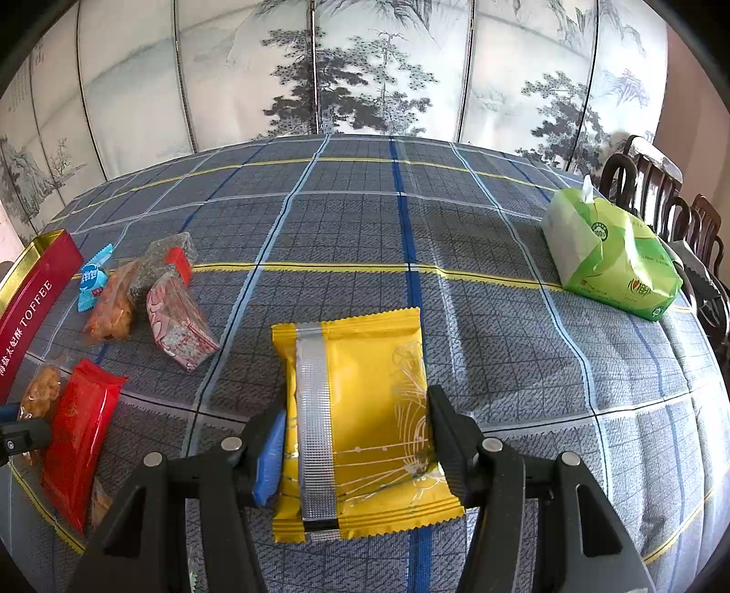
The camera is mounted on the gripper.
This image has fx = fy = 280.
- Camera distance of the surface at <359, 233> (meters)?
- 0.208 meters
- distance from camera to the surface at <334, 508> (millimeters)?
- 79 millimeters
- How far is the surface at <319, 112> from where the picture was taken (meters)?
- 0.712 meters
